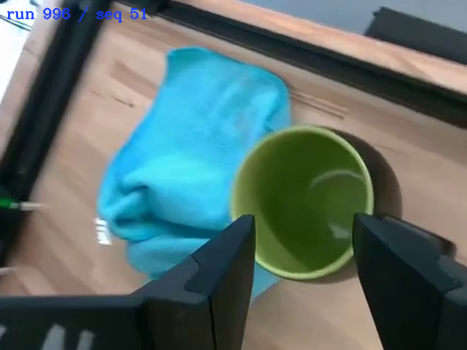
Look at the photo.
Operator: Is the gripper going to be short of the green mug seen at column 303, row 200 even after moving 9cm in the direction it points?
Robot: yes
